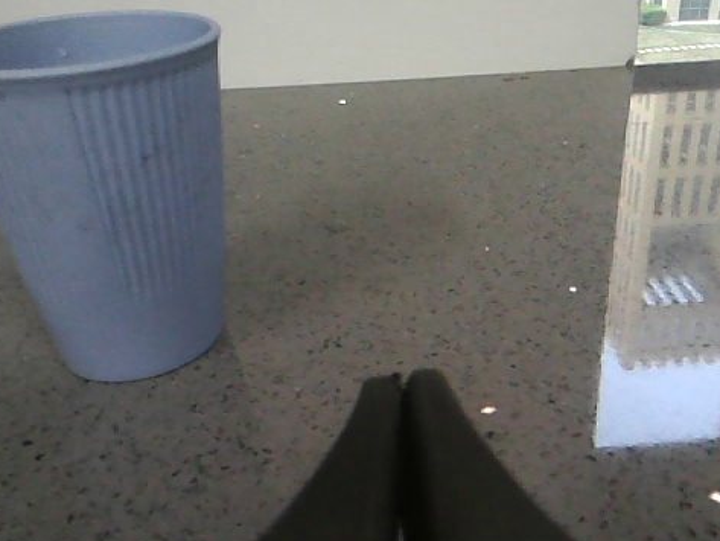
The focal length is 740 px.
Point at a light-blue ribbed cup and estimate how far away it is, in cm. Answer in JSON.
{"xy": [107, 189], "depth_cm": 20.8}
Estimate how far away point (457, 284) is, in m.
0.295
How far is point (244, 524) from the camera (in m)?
0.192
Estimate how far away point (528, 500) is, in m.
0.079
